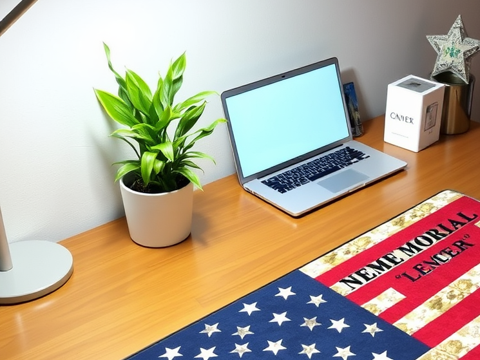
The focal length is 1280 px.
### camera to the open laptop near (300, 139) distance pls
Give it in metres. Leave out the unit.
2.72

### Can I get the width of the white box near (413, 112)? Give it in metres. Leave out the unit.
0.12

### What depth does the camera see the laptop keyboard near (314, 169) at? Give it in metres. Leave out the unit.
2.69

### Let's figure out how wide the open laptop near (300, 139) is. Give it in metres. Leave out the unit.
0.30

